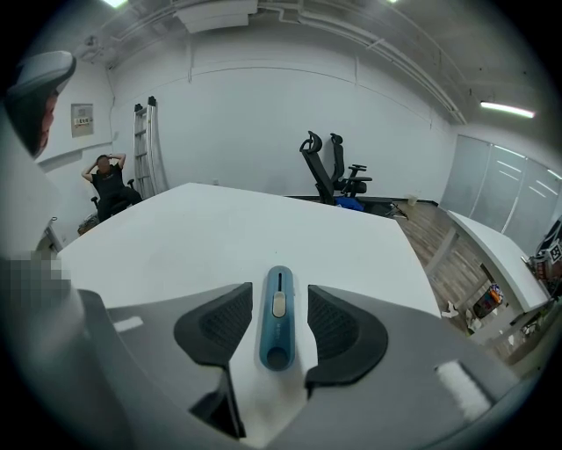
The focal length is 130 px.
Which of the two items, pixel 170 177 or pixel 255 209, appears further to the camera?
pixel 170 177

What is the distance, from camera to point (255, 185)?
174.85 inches

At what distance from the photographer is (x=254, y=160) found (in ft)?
13.058

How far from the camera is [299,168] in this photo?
13.913ft

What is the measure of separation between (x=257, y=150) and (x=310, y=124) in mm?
1824

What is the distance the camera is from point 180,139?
3.298 metres

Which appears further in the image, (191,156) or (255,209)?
(191,156)

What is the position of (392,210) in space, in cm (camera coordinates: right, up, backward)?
(397.4, 44.8, -382.8)

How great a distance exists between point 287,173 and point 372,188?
12.172ft

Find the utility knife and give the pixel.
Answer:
(278, 318)

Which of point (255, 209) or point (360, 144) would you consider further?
point (360, 144)

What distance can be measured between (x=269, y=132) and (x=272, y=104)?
0.848m

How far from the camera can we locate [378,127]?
3.535m

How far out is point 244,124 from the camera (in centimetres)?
337.5

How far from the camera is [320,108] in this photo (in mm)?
3255

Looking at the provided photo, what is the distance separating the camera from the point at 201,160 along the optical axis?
3.766 metres

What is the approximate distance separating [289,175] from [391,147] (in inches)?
169.55

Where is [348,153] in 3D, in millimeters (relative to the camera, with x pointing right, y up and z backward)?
(2463, 2436, -4059)
